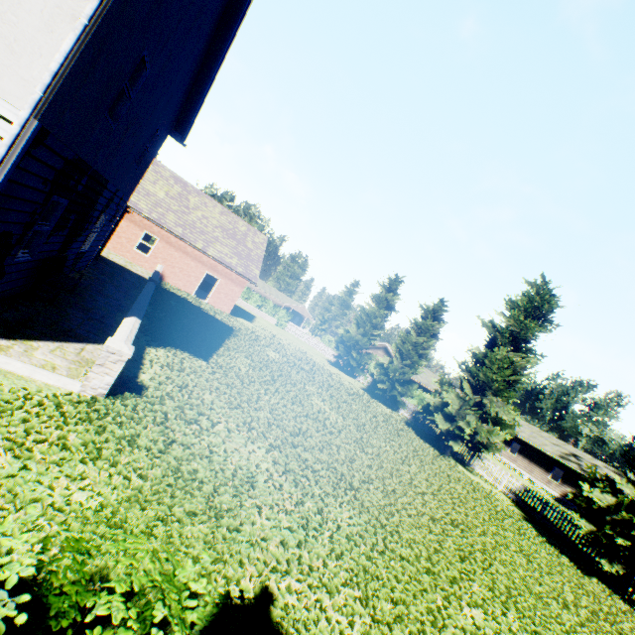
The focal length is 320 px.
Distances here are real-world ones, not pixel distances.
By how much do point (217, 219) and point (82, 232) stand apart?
1840 centimetres

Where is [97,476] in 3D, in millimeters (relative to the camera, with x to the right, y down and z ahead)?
(-2839, 2057, 4102)

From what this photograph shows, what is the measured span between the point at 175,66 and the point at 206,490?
35.2 feet

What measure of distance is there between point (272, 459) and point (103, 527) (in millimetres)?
4010

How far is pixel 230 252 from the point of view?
1025 inches

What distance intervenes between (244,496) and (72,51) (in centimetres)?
710

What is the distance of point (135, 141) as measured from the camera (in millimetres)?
9438

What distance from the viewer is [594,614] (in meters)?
9.52

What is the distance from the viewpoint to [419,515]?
29.1 feet

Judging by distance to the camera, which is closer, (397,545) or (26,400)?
(26,400)

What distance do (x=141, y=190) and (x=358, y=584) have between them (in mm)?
26147

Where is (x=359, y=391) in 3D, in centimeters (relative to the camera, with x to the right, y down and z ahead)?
(367, 644, 2766)

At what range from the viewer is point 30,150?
15.5 feet

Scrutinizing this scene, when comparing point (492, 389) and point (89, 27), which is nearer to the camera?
point (89, 27)

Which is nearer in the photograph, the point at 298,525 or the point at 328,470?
the point at 298,525

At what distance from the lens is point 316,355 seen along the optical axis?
35094mm

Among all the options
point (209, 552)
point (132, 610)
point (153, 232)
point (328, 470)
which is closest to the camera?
point (132, 610)

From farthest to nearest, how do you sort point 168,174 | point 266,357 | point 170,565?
point 168,174 > point 266,357 > point 170,565

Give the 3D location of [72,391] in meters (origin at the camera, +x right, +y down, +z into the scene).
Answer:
(-3.97, 1.20, 5.16)

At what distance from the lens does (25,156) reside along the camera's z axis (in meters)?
4.68

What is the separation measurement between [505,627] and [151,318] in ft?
43.5

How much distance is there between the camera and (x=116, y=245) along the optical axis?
865 inches

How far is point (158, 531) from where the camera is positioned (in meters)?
3.85
